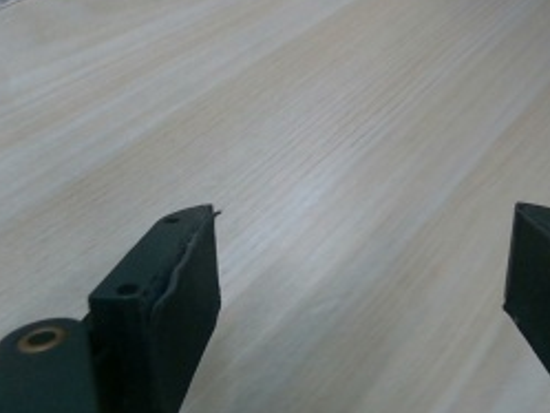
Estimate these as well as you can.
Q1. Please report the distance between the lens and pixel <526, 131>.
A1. Pixel <526, 131> sits about 175mm away.

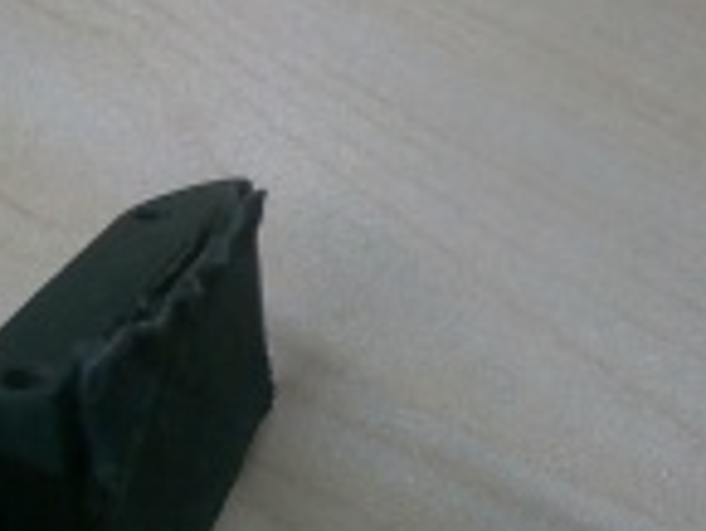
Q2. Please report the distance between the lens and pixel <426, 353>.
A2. Pixel <426, 353> sits about 115mm away.

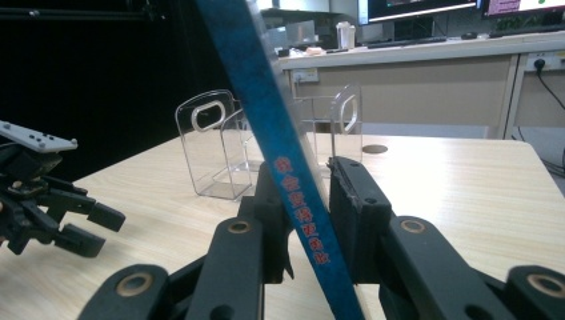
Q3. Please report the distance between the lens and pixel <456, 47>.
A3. Pixel <456, 47> sits about 1395mm away.

